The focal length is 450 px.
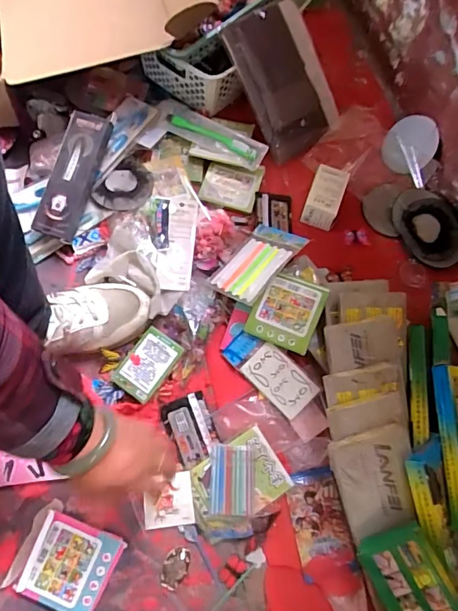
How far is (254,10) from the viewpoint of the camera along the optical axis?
688 millimetres

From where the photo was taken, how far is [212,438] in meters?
0.594

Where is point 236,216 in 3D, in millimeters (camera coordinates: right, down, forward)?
(13, -142, 720)

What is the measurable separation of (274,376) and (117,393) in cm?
21.2

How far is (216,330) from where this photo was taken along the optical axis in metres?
0.641

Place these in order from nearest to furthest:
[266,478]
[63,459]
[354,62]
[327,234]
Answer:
[63,459], [266,478], [327,234], [354,62]

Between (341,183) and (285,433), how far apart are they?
14.90 inches

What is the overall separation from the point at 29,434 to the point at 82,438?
0.226 ft

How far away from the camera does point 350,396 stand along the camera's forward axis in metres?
0.538

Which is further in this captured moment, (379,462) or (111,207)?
(111,207)

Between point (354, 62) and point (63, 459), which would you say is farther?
point (354, 62)

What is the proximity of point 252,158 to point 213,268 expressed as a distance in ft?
0.651

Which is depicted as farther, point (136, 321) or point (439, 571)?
point (136, 321)

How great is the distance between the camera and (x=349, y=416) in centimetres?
53.1

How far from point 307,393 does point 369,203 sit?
0.346m

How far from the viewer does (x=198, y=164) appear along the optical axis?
2.428 feet

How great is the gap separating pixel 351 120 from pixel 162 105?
32.6cm

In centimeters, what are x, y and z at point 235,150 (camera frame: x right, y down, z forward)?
(1.0, -25.2, 73.0)

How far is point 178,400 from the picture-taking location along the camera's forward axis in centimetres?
60.8

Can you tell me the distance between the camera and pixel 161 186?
703 mm

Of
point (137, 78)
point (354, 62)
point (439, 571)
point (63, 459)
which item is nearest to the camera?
point (63, 459)

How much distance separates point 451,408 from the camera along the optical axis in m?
0.525

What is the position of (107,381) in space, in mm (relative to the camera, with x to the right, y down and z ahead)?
(-167, 103, 617)
